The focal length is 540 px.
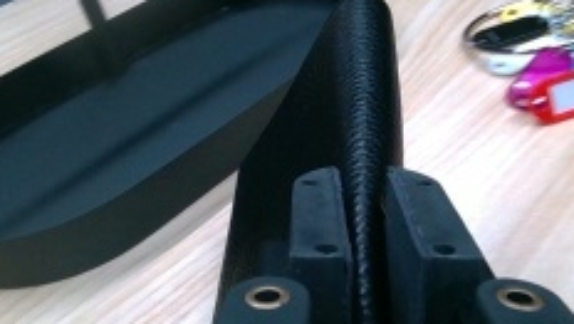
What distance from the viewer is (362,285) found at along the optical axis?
94 mm

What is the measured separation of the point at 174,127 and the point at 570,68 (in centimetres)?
21.5

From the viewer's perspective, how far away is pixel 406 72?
314 millimetres

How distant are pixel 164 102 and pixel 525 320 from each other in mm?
292

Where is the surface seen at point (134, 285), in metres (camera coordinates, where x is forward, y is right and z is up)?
(0.227, -0.064, -0.052)

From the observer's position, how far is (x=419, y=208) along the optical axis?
0.09 metres

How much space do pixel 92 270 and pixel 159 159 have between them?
7.3cm

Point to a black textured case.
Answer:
(347, 97)

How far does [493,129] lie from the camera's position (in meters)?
0.26

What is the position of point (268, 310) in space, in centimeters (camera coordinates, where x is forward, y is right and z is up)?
(6.7, -0.2, -1.9)

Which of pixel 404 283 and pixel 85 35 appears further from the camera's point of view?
pixel 85 35

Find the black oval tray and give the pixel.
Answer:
(30,231)

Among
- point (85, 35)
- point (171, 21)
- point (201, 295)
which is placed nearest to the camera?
point (201, 295)

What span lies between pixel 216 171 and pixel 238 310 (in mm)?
198

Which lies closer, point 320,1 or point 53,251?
point 53,251

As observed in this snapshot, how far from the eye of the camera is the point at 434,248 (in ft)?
0.25

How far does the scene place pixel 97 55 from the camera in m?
0.35

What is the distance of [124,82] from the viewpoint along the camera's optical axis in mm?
356

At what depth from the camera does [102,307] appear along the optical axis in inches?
8.70
